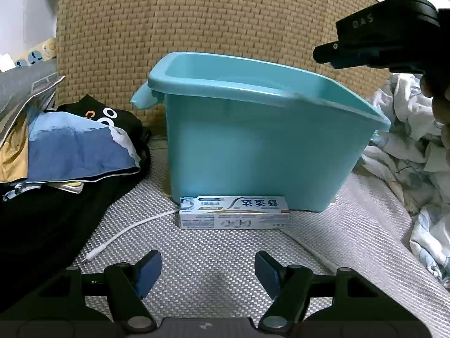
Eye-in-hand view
[INFO] the white toothpaste box at <235, 211> len: 12.0 cm
[INFO] the white toothpaste box at <235, 211> grip opening: 3.7 cm
[INFO] more remote of the teal plastic bin at <260, 140> and the white toothpaste box at <235, 211>: the white toothpaste box
